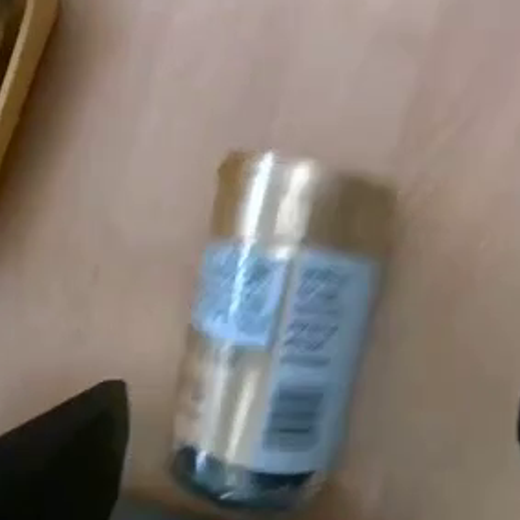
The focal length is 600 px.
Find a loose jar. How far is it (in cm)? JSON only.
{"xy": [269, 329], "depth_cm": 18.2}
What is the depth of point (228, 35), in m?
0.223
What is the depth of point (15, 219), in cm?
23.7
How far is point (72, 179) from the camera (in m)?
0.234
